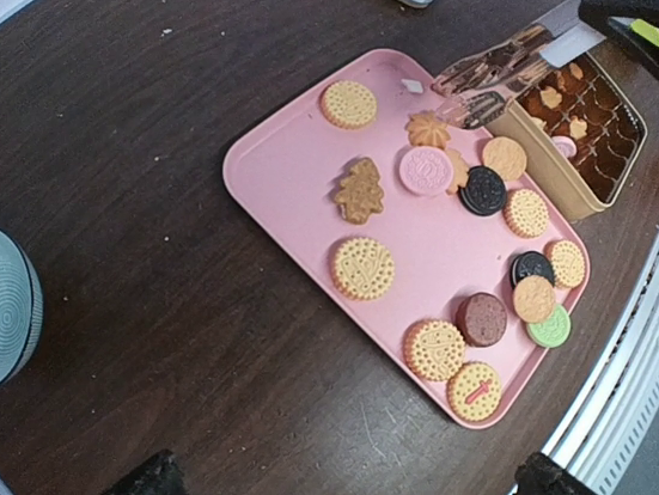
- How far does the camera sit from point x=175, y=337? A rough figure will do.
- 0.27 m.
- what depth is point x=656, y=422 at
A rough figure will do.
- 0.33 m.
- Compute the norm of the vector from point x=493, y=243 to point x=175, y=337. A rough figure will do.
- 0.27 m.
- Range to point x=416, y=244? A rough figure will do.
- 0.32 m.
